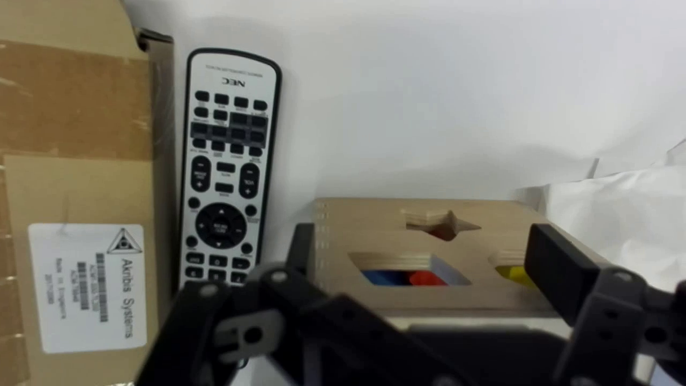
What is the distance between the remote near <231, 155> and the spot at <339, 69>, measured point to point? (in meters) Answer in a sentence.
The distance from the remote near <231, 155> to the spot at <339, 69> is 0.079 meters.

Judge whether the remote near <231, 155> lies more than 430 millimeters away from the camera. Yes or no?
No

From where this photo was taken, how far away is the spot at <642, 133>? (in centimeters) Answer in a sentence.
The spot at <642, 133> has a depth from the camera of 25.1 centimeters.

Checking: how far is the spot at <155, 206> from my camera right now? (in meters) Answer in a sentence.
The camera is separated from the spot at <155, 206> by 0.201 meters.

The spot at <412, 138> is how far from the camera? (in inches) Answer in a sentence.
The z-distance from the camera to the spot at <412, 138> is 9.6 inches.

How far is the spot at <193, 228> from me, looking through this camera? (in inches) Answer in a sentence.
Measured from the camera, the spot at <193, 228> is 9.0 inches away.

